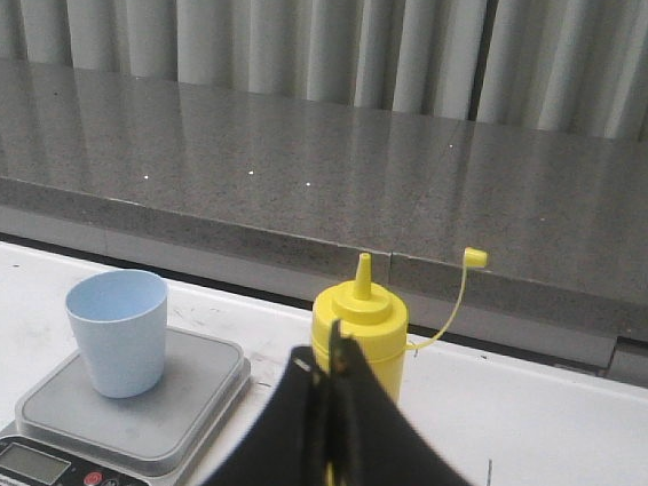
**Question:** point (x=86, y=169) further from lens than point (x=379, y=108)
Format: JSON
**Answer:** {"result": false}

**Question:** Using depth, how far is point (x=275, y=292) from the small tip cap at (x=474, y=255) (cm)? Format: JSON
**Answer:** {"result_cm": 36.8}

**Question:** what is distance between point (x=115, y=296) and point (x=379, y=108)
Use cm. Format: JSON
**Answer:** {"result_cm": 86.3}

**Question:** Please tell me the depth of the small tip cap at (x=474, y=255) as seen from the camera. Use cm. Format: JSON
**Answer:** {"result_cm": 32.3}

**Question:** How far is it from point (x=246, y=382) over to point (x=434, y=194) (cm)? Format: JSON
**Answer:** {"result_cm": 35.5}

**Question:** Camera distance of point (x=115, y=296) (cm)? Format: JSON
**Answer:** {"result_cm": 46.0}

